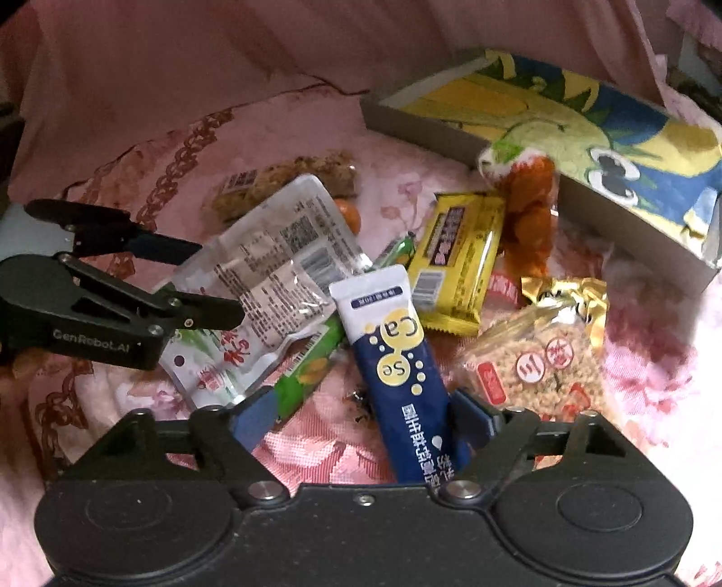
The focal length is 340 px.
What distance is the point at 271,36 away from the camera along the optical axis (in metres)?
0.37

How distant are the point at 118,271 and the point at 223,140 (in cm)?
19.9

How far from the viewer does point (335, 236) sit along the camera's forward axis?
0.22 metres

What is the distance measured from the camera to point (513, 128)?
28.0 centimetres

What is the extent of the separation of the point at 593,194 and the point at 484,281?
0.10m

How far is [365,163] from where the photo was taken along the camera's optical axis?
0.28 m

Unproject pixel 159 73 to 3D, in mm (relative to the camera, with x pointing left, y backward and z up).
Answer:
(351, -386, 407)

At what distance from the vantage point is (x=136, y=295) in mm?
122

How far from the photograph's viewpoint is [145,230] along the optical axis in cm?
19.1

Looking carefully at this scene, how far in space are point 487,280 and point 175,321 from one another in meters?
0.16

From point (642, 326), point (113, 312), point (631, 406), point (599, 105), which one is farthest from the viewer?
point (599, 105)

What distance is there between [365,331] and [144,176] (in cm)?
36.9

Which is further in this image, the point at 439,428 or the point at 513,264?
the point at 513,264

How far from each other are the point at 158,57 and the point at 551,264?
2.109ft

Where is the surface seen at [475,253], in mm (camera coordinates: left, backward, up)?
(-65, -190, 34)

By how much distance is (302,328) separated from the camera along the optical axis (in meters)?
0.21

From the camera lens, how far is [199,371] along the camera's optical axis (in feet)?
0.66

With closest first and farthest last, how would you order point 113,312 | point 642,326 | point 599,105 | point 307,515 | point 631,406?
1. point 307,515
2. point 113,312
3. point 631,406
4. point 642,326
5. point 599,105

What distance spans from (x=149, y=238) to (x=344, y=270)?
0.14m

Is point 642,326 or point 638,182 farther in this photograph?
point 638,182

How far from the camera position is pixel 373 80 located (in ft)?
1.26

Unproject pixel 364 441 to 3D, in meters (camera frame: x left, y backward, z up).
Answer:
(0.000, -0.170, -0.069)

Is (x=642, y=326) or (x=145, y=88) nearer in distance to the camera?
(x=642, y=326)
